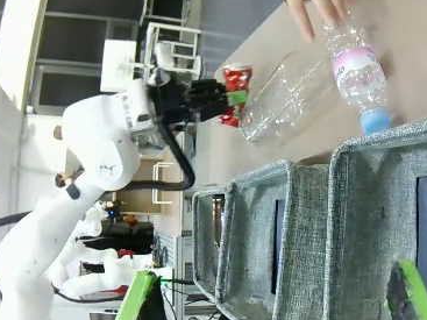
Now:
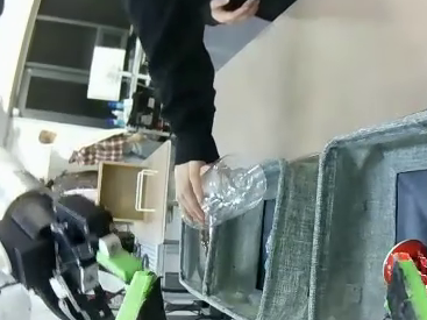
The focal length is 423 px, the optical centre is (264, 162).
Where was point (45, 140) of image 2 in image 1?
[60, 135]
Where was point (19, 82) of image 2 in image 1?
[31, 79]
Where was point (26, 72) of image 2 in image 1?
[37, 69]
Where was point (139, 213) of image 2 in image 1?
[156, 206]
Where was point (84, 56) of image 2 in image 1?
[95, 49]
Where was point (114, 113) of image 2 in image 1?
hidden
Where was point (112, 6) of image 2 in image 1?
out of view
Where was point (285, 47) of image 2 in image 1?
[291, 35]
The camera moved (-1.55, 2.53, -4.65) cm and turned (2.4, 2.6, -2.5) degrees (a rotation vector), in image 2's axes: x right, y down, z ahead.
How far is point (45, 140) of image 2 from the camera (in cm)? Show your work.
In image 1: (60, 135)
Lens distortion: too large to triangulate
Depth by eye ≈ 509.6 cm
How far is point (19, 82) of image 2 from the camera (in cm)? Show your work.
In image 1: (31, 79)
Lens distortion: too large to triangulate
Depth by eye ≈ 515.2 cm
